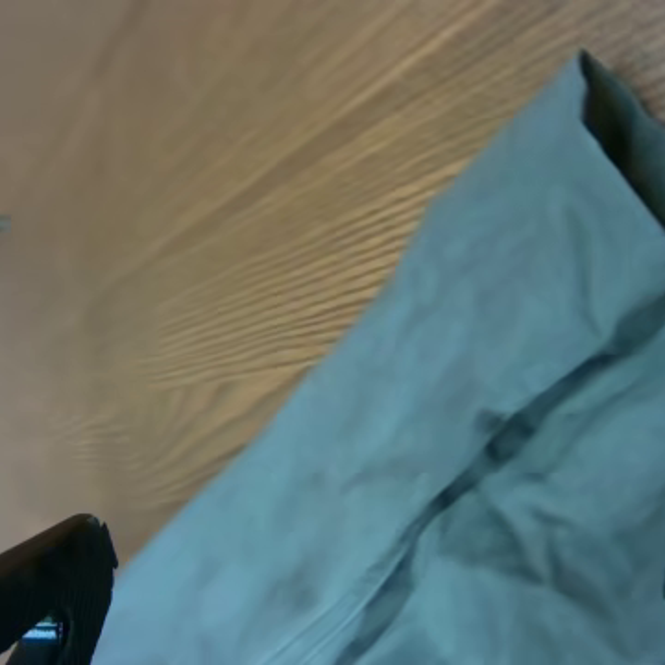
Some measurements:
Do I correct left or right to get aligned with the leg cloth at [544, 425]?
right
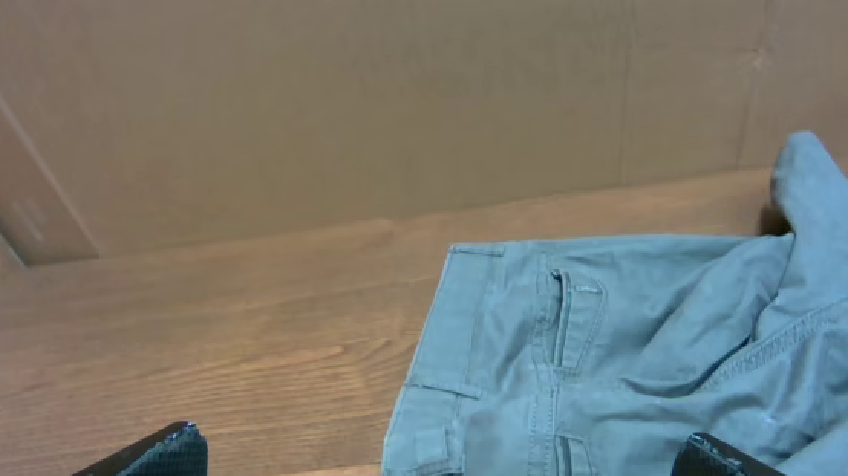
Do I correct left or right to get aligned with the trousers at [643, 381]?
right
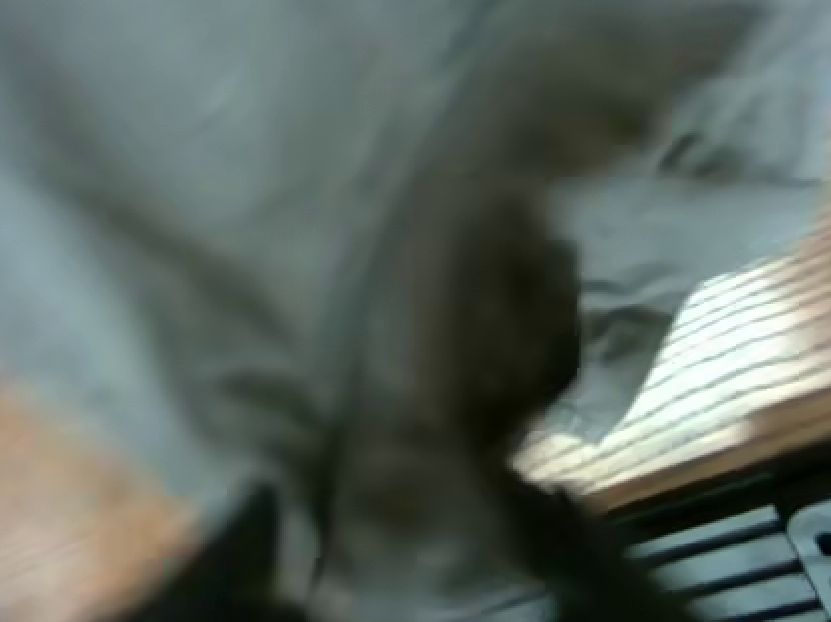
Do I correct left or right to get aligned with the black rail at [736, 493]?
right
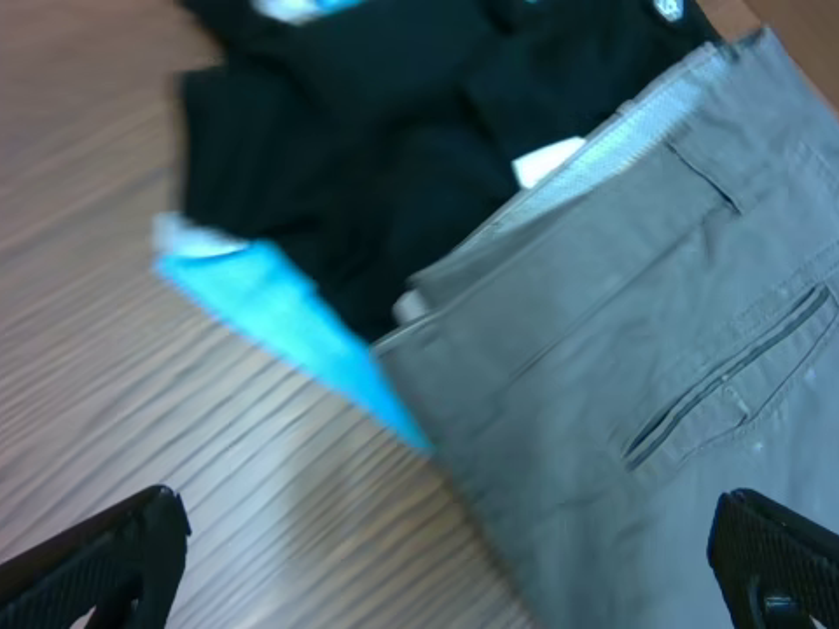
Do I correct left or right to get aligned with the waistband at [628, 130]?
right
